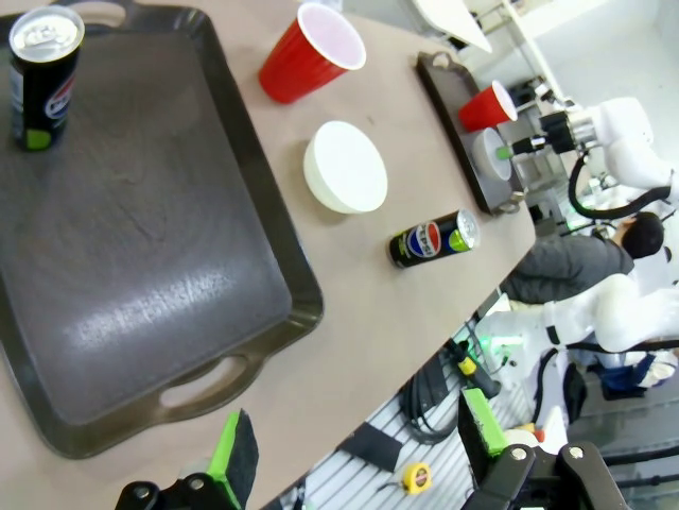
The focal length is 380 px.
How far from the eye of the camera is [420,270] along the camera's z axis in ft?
1.77

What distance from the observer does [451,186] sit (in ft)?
2.21

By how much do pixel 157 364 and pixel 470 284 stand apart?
20.19 inches

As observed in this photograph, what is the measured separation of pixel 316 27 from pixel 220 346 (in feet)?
1.13

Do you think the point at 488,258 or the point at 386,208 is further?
the point at 488,258

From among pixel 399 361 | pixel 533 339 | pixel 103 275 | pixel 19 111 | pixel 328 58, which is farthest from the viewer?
pixel 533 339

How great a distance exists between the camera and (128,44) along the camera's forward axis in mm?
313

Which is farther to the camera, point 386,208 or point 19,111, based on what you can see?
point 386,208

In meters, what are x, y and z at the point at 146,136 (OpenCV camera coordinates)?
(-0.171, -0.118, 0.317)

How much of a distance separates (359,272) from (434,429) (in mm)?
428

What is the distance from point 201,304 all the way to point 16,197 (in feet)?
0.60

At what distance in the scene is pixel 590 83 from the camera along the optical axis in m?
3.37

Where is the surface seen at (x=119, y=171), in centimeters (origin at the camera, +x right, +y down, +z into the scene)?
(-18.2, -7.9, 29.1)

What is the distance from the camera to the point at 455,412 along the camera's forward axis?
0.75 metres

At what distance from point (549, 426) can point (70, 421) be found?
1.18 meters

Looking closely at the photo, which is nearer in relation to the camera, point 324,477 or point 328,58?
point 328,58

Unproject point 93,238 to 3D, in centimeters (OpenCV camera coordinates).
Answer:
(-18.9, -2.0, 26.6)

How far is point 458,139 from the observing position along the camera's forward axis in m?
0.71

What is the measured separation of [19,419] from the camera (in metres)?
0.19

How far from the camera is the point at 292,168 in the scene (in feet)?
1.42

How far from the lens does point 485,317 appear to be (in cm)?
95.9

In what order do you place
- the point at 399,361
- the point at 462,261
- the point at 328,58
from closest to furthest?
1. the point at 328,58
2. the point at 399,361
3. the point at 462,261

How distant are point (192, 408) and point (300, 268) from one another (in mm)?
171
